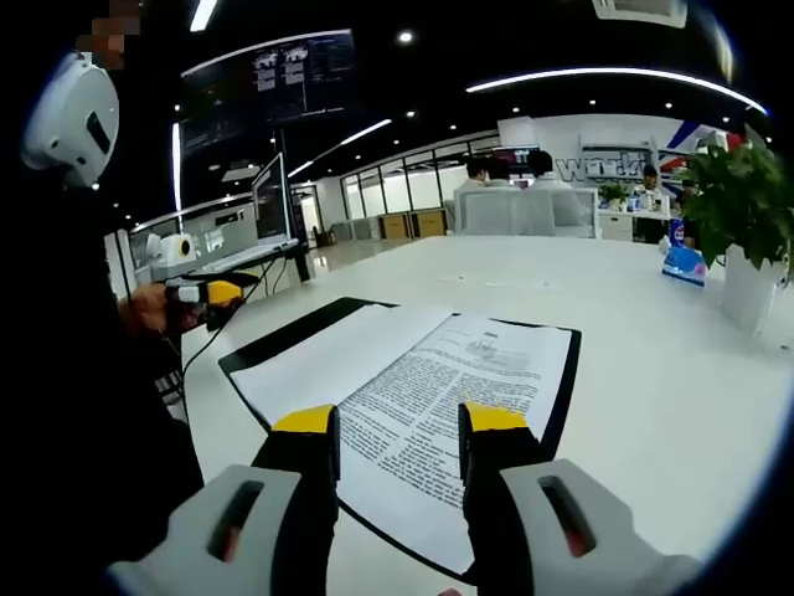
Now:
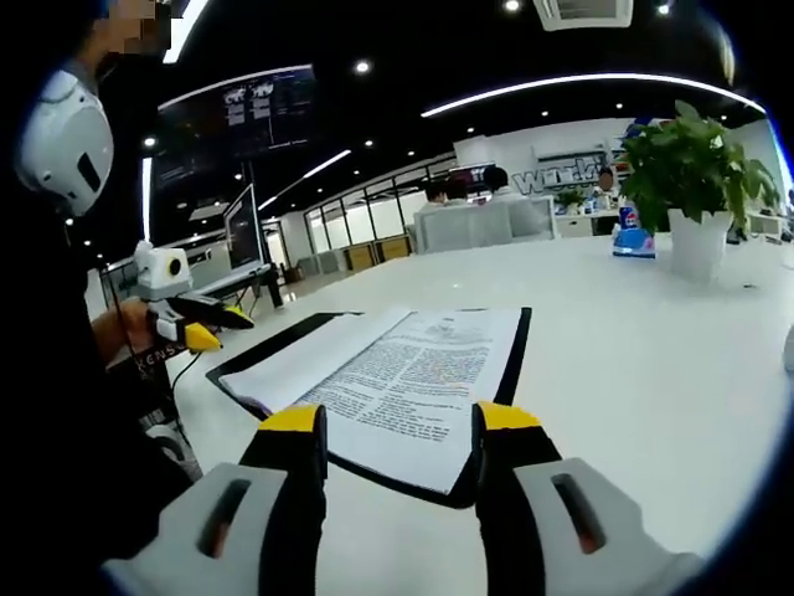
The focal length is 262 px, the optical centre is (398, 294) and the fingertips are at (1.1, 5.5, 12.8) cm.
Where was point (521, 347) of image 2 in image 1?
[569, 387]
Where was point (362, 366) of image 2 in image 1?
[389, 388]
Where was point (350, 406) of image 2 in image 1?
[371, 444]
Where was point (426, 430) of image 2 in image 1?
[453, 493]
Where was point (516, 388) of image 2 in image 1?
[560, 438]
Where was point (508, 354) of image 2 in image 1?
[554, 396]
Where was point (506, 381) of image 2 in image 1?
[550, 430]
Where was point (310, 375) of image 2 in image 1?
[329, 388]
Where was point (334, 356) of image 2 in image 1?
[357, 368]
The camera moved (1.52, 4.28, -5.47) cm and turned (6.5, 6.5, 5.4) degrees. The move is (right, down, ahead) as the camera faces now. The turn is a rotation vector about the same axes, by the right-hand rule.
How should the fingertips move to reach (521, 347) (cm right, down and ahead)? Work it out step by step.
In image 1: (569, 387)
Lens distortion: too large to triangulate
Depth by eye: about 26.6 cm
Right of the camera: about 13.8 cm
Down from the camera: about 5.9 cm
Offset = (right, down, depth) - fingertips = (13.8, 5.9, 26.6) - (1.1, 5.5, 12.8) = (12.7, 0.4, 13.8) cm
Between the fingers? no
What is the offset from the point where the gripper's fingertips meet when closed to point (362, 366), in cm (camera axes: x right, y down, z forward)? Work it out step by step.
In image 1: (389, 388)
Lens distortion: small
Without the rotation = (389, 388) rotated by (-6.5, -6.5, -5.4) degrees = (369, 426)
Disparity in y = 426 - 366 = 60 px
Pixels from centre = 426 - 294 = 132 px
Depth = (focal length * move down - pixels from centre * move ahead) / disparity = (262 * 4.28 - 132 * (-5.47)) / 60 = (1121.36 - (-722.04)) / 60 = 1843.4 / 60 = 30.7 cm
Right of the camera: about -4.3 cm
Down from the camera: about 8.7 cm
Offset = (right, down, depth) - fingertips = (-4.3, 8.7, 30.7) - (1.1, 5.5, 12.8) = (-5.4, 3.2, 17.9) cm
Between the fingers? no
